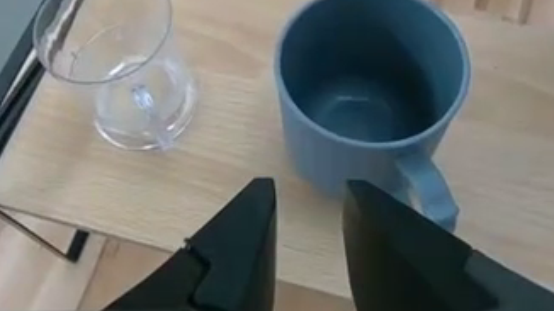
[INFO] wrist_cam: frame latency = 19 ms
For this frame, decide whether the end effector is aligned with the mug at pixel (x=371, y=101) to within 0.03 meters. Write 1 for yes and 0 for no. 0
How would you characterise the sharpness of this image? The image is somewhat soft, with little fine detail.
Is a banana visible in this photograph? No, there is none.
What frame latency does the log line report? 19 ms
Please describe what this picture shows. A blue mug and a clear transparent glass stand on a light wooden surface, with the dark jaws of a gripper in the foreground.
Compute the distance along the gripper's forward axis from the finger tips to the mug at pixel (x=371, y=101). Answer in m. 0.212
